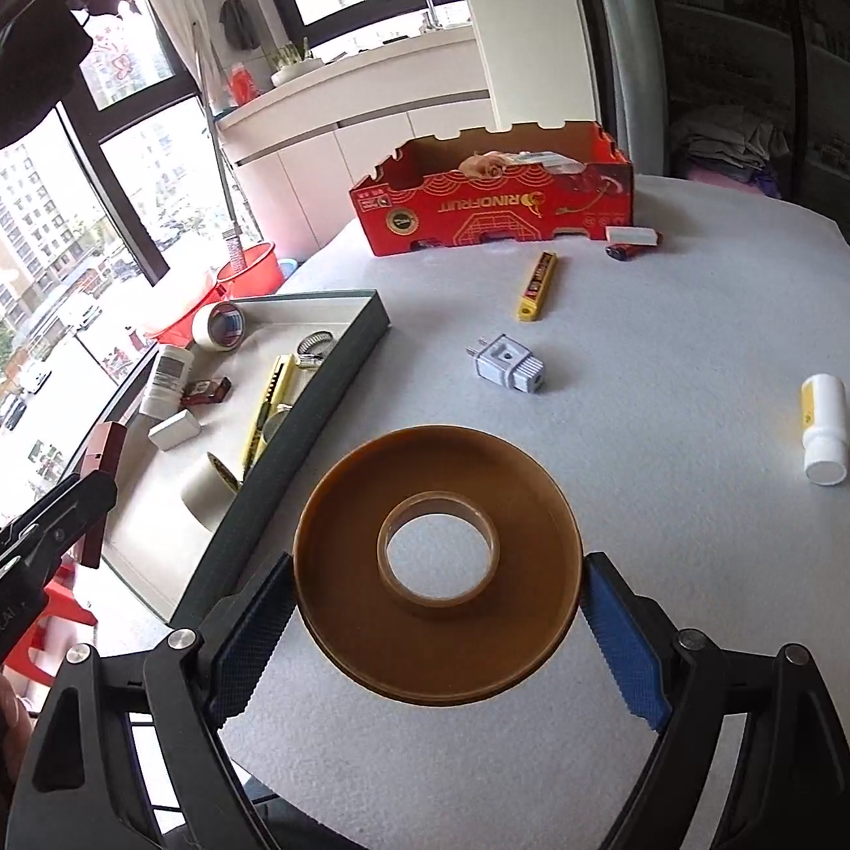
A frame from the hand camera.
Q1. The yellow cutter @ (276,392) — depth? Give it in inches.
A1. 11.6 inches.

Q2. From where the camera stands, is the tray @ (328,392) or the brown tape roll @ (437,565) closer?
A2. The brown tape roll.

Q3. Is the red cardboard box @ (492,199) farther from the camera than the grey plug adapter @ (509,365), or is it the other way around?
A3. The red cardboard box.

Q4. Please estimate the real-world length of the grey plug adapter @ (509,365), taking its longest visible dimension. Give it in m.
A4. 0.050 meters.

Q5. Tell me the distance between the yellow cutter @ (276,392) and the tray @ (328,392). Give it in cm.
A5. 5.2 centimeters.

